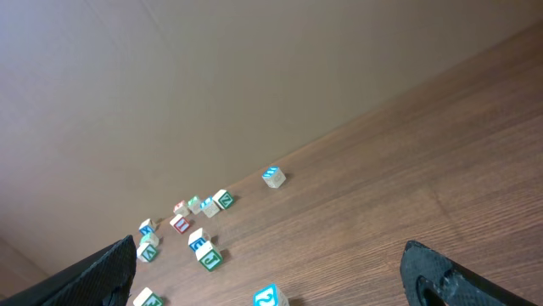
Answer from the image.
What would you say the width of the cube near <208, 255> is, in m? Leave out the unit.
0.043
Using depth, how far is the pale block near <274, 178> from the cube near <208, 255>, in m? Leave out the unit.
0.186
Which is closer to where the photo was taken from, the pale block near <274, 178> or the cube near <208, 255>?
cube
